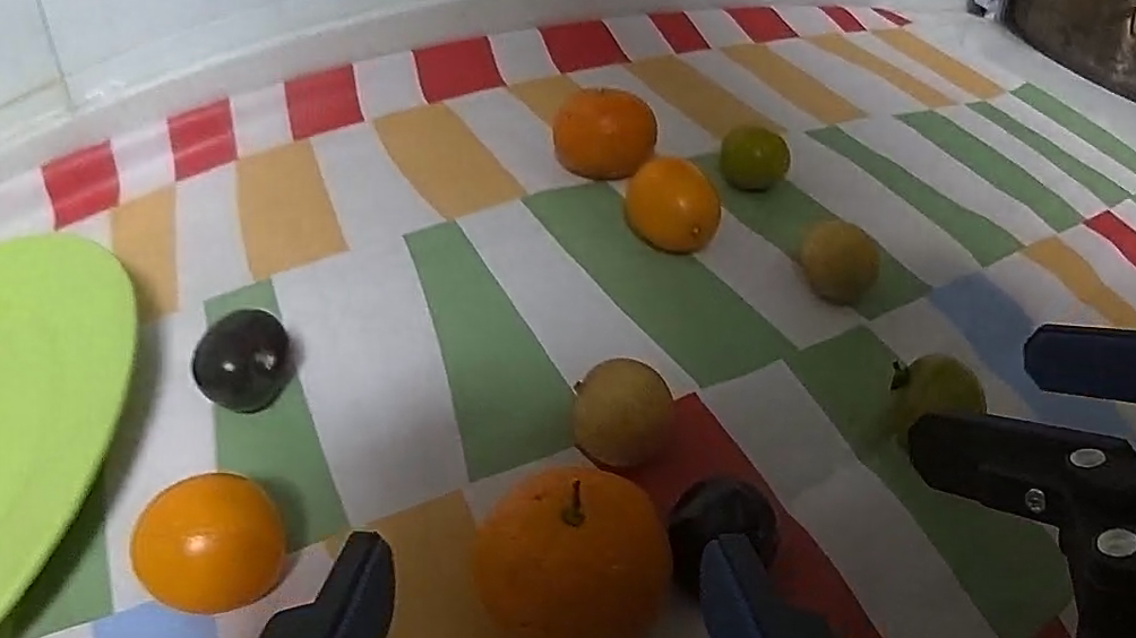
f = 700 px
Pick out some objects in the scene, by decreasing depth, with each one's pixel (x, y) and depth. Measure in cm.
1. orange fruit: [602, 134], 26.1 cm
2. small green fruit: [752, 158], 25.8 cm
3. orange fruit: [672, 205], 22.6 cm
4. small brown fruit: [838, 260], 21.1 cm
5. dark purple fruit: [241, 363], 18.2 cm
6. small brown fruit: [624, 410], 16.6 cm
7. dark purple fruit: [711, 509], 14.5 cm
8. orange fruit: [211, 543], 13.6 cm

